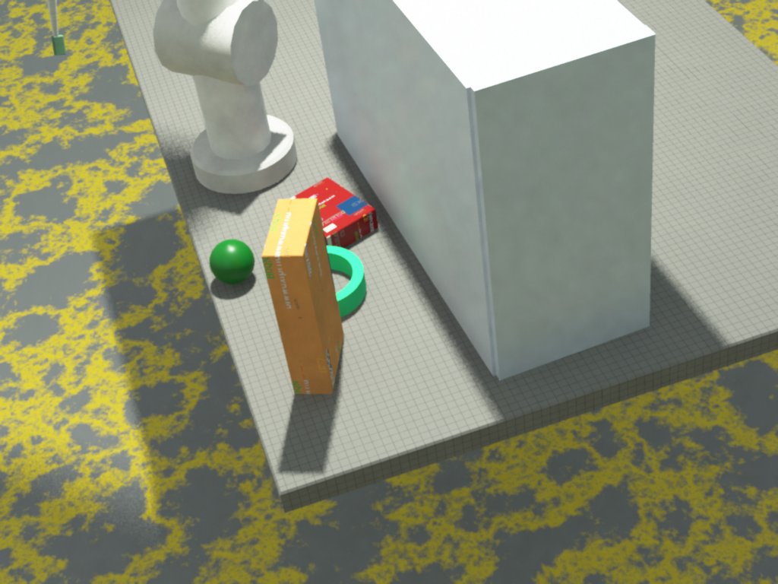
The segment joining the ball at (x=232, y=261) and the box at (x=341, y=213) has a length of fourteen centimetres.
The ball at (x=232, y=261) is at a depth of one hundred thirty-nine centimetres.
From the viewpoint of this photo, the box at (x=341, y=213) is one hundred forty-five centimetres away.
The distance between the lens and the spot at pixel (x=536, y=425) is one hundred twenty-five centimetres.
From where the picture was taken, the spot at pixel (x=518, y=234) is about one hundred sixteen centimetres away.
